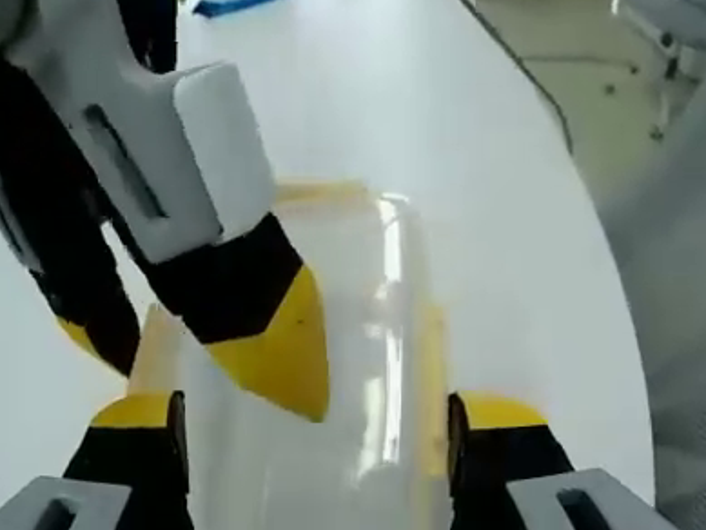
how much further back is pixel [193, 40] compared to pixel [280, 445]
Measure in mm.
around 287 millimeters
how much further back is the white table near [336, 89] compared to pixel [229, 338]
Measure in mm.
around 253 millimeters
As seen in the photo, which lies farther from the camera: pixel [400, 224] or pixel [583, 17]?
pixel [583, 17]
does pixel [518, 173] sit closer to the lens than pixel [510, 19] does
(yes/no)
yes
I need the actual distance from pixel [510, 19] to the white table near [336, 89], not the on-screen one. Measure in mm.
around 2269 millimeters
